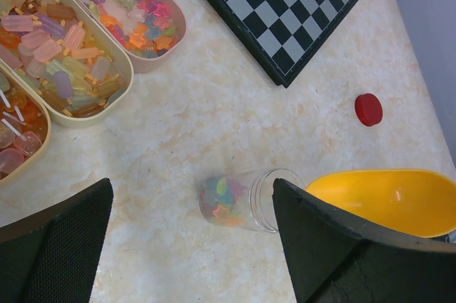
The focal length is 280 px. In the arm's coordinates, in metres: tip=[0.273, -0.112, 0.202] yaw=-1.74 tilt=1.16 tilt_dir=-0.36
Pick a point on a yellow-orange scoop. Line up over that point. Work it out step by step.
Yellow-orange scoop: at (405, 199)
Going straight down, the gripper lands at: (127, 204)
Error right in the picture ≈ 0.204 m
Error up in the picture ≈ -0.001 m
Picture right, in the arm's axes = (cos(yaw), sin(yaw)) = (cos(-1.74), sin(-1.74)) = (-0.168, -0.986)
Picture up, in the arm's axes = (-sin(yaw), cos(yaw)) = (0.986, -0.168)
Move = error right × picture right + error up × picture up = 0.204 × (-0.168, -0.986) + (-0.001) × (0.986, -0.168) = (-0.035, -0.201) m
Target = tip + move = (0.273, -0.112) + (-0.035, -0.201) = (0.238, -0.313) m
Distance to move = √((-0.035)² + (-0.201)²) = 0.204 m
Lined up before moving (within 0.02 m)? 0.204 ≥ 0.02, so no
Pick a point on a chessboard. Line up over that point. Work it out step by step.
Chessboard: at (282, 26)
Going straight down, the gripper lands at: (127, 204)
Error right in the picture ≈ 0.227 m
Error up in the picture ≈ 0.289 m
Picture right, in the arm's axes = (cos(yaw), sin(yaw)) = (cos(-1.74), sin(-1.74)) = (-0.168, -0.986)
Picture up, in the arm's axes = (-sin(yaw), cos(yaw)) = (0.986, -0.168)
Move = error right × picture right + error up × picture up = 0.227 × (-0.168, -0.986) + 0.289 × (0.986, -0.168) = (0.247, -0.272) m
Target = tip + move = (0.273, -0.112) + (0.247, -0.272) = (0.520, -0.384) m
Distance to move = √(0.247² + (-0.272)²) = 0.367 m
Lined up before moving (within 0.02 m)? 0.367 ≥ 0.02, so no
